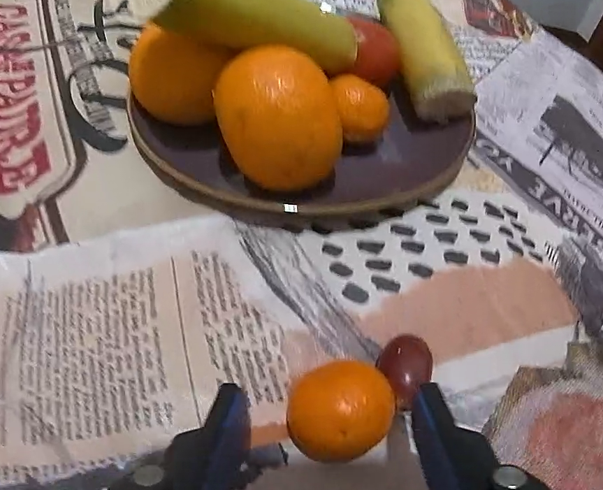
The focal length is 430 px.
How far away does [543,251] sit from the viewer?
0.661ft

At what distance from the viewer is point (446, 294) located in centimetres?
17.3

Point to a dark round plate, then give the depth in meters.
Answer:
(400, 170), 0.207 meters

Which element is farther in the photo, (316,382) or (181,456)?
(316,382)

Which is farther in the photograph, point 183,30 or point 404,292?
point 404,292

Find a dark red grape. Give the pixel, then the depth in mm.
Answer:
[406,363], 141 mm

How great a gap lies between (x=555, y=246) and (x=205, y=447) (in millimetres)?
206

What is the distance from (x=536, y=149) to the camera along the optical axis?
0.251 metres

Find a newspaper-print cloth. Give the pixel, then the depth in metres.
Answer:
[50,323], 0.150 metres

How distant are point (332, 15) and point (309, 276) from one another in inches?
5.24

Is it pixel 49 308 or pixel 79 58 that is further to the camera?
pixel 79 58

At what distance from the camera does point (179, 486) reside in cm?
7.1

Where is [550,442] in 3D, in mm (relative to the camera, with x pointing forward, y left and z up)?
(135, -98, -76)

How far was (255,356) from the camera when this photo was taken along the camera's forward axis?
0.498 ft

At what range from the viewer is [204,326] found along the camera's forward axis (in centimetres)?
15.7

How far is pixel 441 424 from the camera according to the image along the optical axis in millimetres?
88

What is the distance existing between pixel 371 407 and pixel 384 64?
0.179m

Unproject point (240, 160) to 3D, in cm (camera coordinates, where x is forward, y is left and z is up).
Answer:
(16.5, 2.4, 3.3)

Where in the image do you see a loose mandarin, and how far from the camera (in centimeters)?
[339, 420], 11.8 centimeters

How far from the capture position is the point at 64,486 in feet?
0.369

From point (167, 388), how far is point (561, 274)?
193 mm
